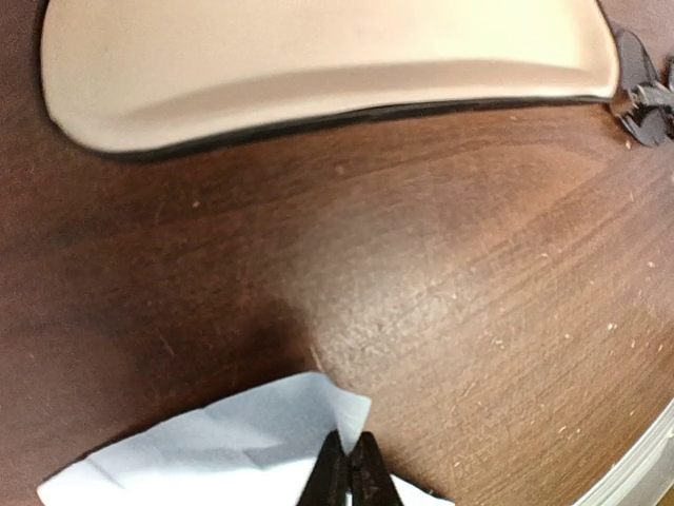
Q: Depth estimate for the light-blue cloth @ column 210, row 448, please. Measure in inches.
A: 3.5 inches
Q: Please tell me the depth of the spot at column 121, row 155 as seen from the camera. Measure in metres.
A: 0.069 metres
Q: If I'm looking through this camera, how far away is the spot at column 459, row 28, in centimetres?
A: 7.9 centimetres
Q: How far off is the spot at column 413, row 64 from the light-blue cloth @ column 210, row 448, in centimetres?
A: 11.7 centimetres
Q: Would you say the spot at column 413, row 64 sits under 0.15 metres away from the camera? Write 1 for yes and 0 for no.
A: 1
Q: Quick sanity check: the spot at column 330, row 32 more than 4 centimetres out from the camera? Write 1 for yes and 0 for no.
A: 1
